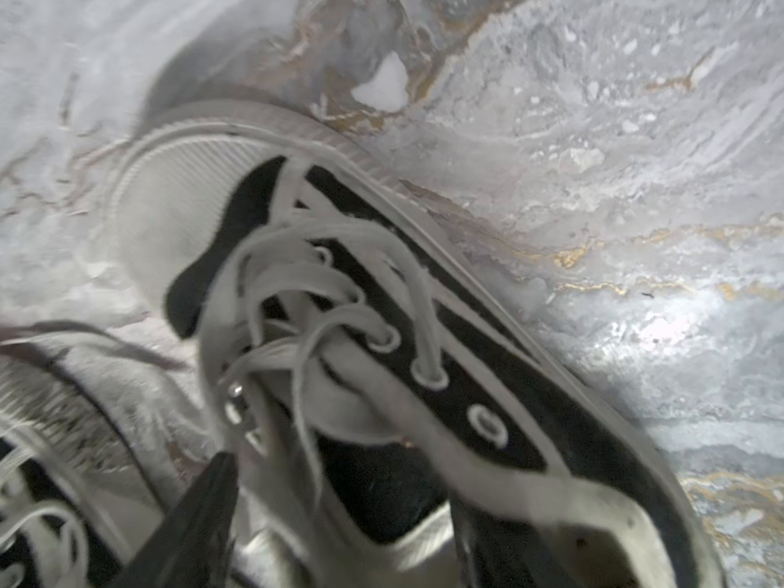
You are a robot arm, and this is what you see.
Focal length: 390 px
[INFO] sideways offset of the shoe @ (21, 458) from fingertips: Left: 14.9 centimetres
